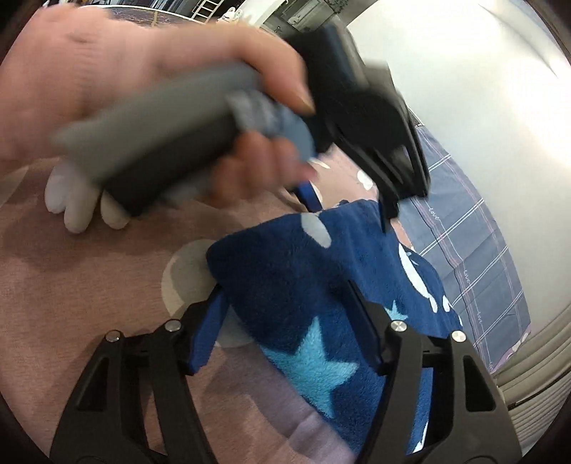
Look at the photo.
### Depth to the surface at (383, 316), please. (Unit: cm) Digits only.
8.5

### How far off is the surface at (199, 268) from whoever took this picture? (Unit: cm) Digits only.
13.2

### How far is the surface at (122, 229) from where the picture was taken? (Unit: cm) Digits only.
10.9

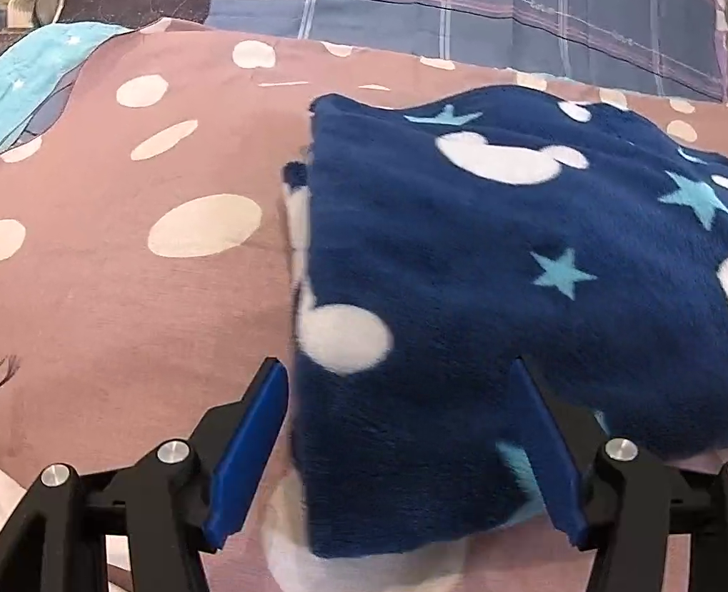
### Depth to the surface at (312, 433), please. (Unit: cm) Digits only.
12.3

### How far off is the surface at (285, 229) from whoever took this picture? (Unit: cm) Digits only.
24.2

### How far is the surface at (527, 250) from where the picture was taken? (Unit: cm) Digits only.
16.6

